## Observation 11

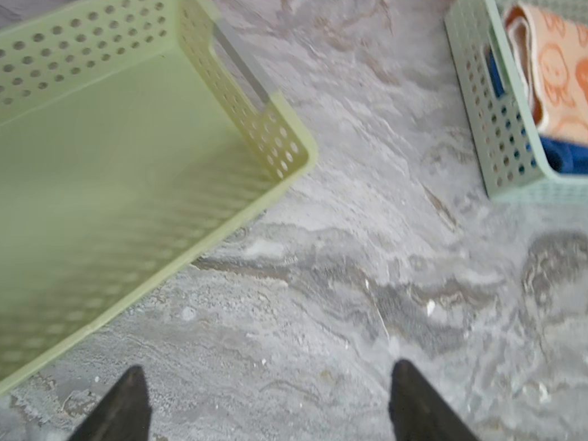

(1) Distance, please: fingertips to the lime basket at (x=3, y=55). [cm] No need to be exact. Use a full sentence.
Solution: Right now, the lime basket at (x=3, y=55) is 31 cm from the gripper tips.
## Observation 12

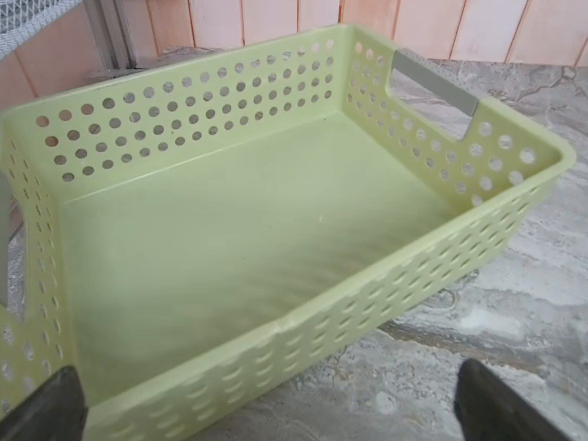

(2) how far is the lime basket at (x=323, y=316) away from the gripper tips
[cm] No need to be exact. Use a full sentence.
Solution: Right now, the lime basket at (x=323, y=316) is 6 cm from the gripper tips.
